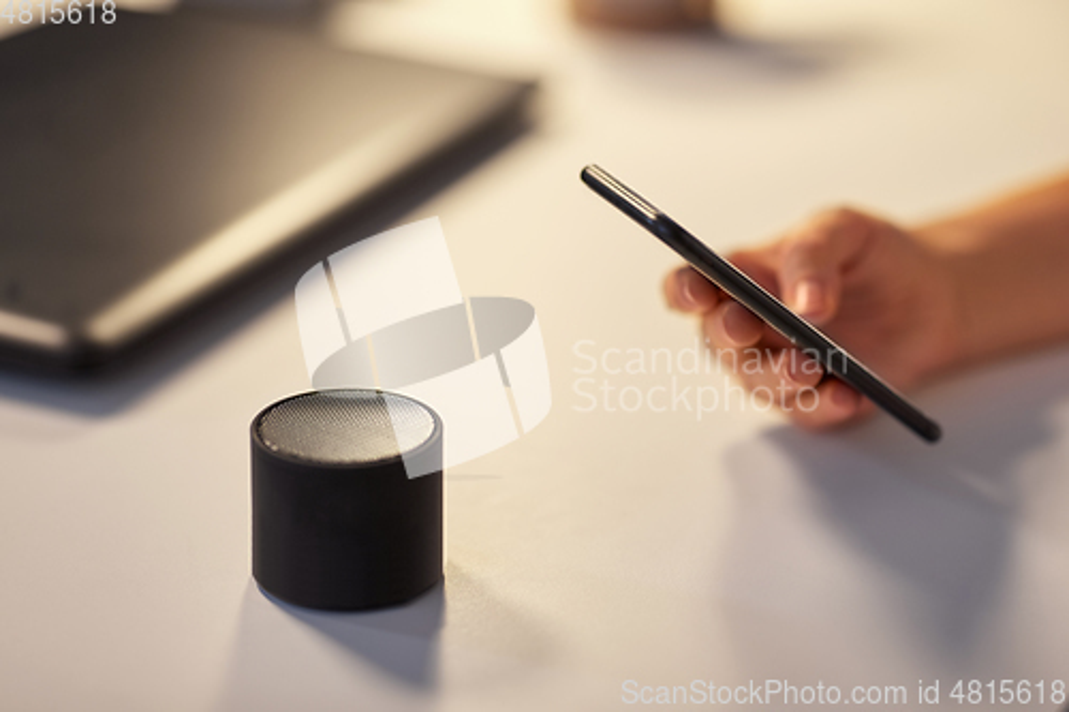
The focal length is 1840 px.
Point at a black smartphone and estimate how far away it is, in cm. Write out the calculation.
Position in the image: (762, 302)
Endpoints: (586, 169), (937, 439)
Size in pixels = √((937 − 586)² + (439 − 169)²) = 443 px
True size ≈ 14.5 cm
Depth = focal length × true size ÷ size in pixels = 1840 × 14.5 ÷ 443 = 60.2 cm
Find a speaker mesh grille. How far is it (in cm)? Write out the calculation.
Position in the image: (345, 426)
Endpoints: (257, 428), (432, 424)
Size in pixels = √((432 − 257)² + (428 − 424)²) = 175 px
True size ≈ 5.5 cm
Depth = focal length × true size ÷ size in pixels = 1840 × 5.5 ÷ 175 = 57.8 cm
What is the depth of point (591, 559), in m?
0.62
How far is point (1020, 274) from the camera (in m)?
0.81
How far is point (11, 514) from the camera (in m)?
0.62
